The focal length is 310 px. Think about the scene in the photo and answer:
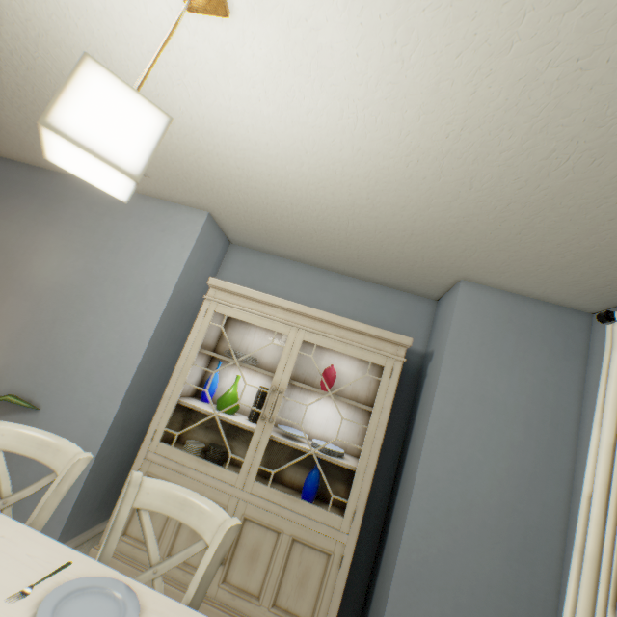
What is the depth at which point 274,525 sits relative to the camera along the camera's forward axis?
1836 mm

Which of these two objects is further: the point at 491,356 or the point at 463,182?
the point at 491,356

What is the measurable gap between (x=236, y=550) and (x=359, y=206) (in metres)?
2.13

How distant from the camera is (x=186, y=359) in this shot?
7.06 feet

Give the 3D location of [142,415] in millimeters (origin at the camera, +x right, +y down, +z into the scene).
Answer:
(-1276, 817, 2367)

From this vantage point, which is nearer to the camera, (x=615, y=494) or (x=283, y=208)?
(x=615, y=494)

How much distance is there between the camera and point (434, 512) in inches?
69.7

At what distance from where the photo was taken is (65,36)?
1.27 meters

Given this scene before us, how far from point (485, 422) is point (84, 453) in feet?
6.78

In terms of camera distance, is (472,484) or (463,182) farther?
(472,484)

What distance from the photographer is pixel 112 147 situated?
71cm

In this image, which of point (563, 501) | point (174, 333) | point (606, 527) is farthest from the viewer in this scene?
point (174, 333)

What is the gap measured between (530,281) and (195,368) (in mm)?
2327

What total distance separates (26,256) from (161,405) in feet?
5.56

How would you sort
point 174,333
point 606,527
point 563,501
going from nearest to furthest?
point 606,527, point 563,501, point 174,333

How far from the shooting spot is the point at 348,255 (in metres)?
2.36

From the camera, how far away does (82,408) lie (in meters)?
2.10

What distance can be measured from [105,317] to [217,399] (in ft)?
3.34

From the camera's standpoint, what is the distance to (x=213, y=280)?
89.4 inches

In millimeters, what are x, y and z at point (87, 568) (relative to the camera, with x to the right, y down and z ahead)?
(-669, 786, 933)

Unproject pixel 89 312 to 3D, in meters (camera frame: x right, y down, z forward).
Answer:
(-1.63, 0.03, 2.29)

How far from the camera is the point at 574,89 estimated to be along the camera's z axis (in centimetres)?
87

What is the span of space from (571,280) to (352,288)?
1.47 m
